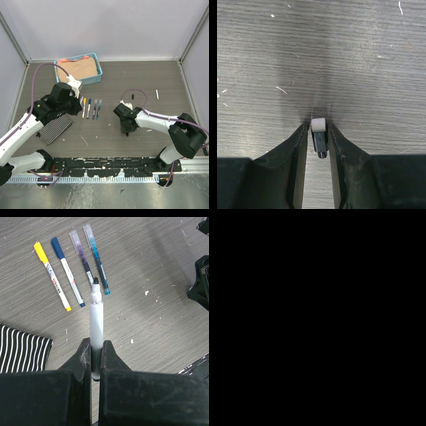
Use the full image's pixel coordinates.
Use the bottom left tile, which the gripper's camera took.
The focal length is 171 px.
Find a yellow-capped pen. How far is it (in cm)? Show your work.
Pixel: (53, 278)
Edge pixels: (35, 243), (69, 310)
Span in the image = √((69 - 35)² + (310 - 243)²) = 75 px
Physical span ≈ 13.9 cm
Depth = focal length · physical span / span in the image = 171 · 13.9 / 75 = 31.7 cm
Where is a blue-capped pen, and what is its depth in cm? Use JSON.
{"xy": [67, 274], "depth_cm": 32.6}
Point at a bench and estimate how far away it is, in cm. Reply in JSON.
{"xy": [153, 260], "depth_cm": 35.7}
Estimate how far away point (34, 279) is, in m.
0.328
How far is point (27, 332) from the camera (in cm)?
33.2
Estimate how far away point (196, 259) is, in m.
0.369
